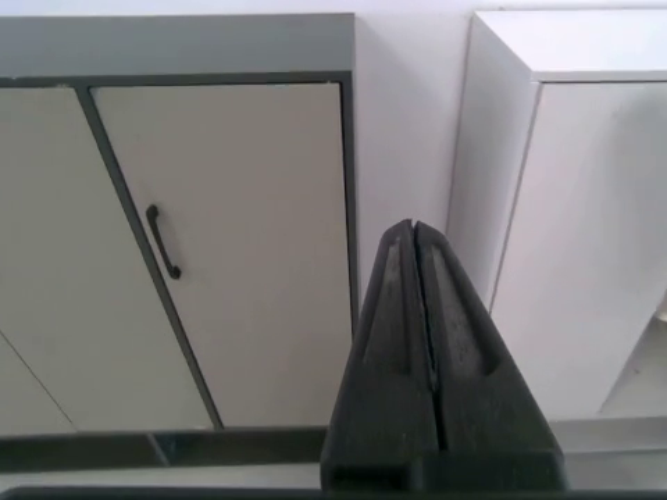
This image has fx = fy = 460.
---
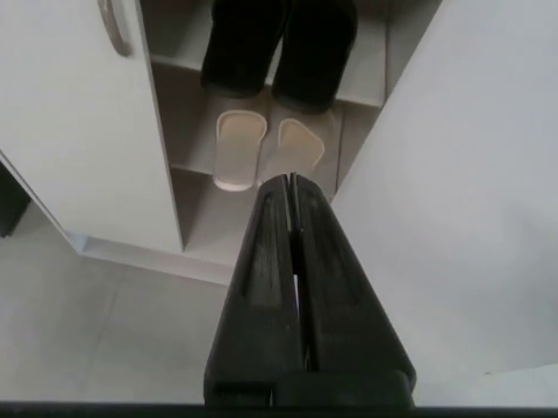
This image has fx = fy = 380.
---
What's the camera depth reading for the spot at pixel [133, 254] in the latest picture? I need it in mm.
941 mm
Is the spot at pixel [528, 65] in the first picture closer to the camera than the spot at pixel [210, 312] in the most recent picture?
yes
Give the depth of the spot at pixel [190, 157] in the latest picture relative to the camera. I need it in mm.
641 mm
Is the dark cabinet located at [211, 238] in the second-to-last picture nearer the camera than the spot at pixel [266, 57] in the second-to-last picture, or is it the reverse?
the spot at pixel [266, 57] in the second-to-last picture
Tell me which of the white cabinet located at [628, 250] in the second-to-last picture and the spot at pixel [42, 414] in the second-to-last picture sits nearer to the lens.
the white cabinet located at [628, 250] in the second-to-last picture
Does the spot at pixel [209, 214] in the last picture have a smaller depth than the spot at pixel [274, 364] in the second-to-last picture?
no
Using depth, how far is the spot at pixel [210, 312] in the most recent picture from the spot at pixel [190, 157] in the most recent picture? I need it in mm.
431 mm
